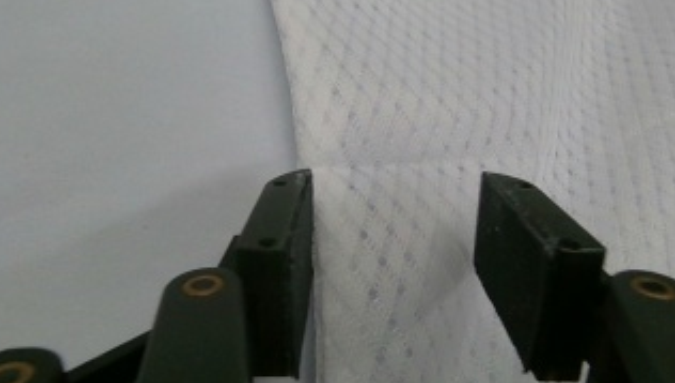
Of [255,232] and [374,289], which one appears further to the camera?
[374,289]

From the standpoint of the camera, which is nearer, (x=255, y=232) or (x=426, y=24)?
(x=255, y=232)

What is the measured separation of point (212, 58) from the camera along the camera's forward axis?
14.7 cm

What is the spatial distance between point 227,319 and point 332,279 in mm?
50

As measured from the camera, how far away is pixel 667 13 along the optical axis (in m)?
0.20

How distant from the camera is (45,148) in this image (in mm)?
125

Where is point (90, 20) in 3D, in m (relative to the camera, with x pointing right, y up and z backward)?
(-0.072, 0.050, -0.138)

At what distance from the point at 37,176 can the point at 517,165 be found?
143 millimetres

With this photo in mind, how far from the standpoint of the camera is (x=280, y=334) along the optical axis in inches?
3.09

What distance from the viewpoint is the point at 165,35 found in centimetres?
14.5

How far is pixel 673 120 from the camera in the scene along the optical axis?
17.5 cm

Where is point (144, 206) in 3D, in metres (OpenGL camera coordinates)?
(-0.053, -0.004, -0.128)

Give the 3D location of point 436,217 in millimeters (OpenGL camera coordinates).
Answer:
(28, -7, -129)

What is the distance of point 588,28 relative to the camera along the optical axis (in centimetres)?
18.7

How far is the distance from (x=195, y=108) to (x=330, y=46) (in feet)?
0.15

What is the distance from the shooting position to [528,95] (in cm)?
16.5

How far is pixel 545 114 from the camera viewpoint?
166mm

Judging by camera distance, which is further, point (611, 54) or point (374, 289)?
point (611, 54)

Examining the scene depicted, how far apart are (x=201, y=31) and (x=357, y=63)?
50 mm

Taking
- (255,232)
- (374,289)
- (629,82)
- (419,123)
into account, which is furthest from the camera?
(629,82)

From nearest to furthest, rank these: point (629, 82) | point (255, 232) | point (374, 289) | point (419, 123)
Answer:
point (255, 232) < point (374, 289) < point (419, 123) < point (629, 82)

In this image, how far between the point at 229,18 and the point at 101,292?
93mm

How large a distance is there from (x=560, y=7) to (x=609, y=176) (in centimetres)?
7.4
